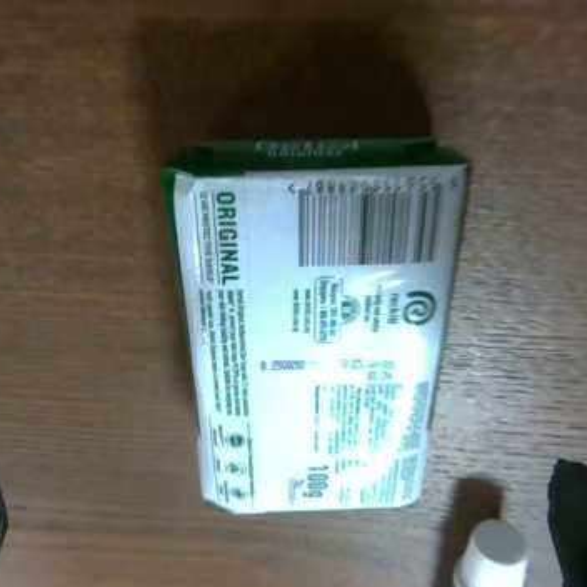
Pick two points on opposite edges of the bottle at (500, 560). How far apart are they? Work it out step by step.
True span ≈ 1.9 cm
Edge pixels: (461, 560), (527, 560)
Span in the image = 527 − 461 = 66 px
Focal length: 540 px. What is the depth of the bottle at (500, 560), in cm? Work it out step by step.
Depth = focal length × true span / span in the image = 540 × 1.9 / 66 = 15.5 cm
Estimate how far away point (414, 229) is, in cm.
10.0
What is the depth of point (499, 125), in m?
0.117
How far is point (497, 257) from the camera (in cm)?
13.1
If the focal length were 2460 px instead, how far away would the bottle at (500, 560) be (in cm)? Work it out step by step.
Depth = focal length × true span / span in the image = 2460 × 1.9 / 66 = 70.8 cm
